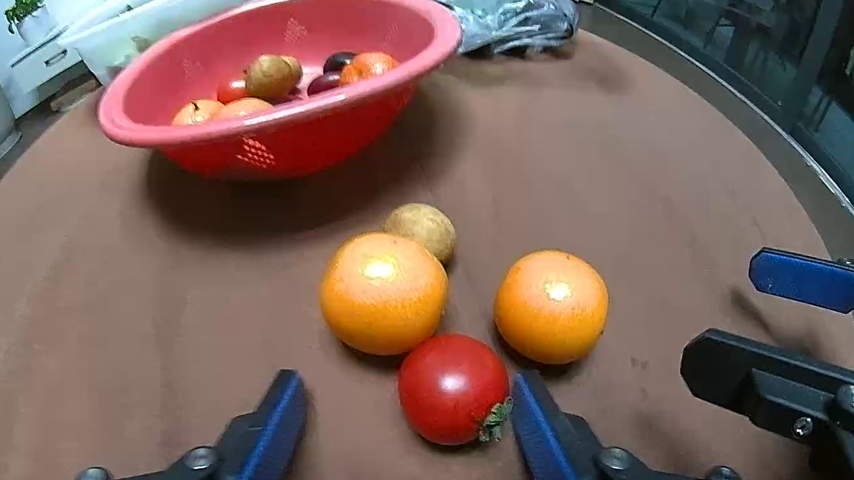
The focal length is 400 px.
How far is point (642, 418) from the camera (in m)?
0.116
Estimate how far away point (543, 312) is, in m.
0.111
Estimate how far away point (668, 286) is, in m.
0.148
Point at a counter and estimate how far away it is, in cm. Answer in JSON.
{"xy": [96, 315], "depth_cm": 14.2}
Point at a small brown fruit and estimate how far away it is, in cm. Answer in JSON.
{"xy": [421, 231], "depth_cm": 13.7}
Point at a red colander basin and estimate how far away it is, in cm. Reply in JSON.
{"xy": [290, 146], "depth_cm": 15.0}
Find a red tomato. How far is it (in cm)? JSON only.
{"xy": [454, 388], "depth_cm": 10.0}
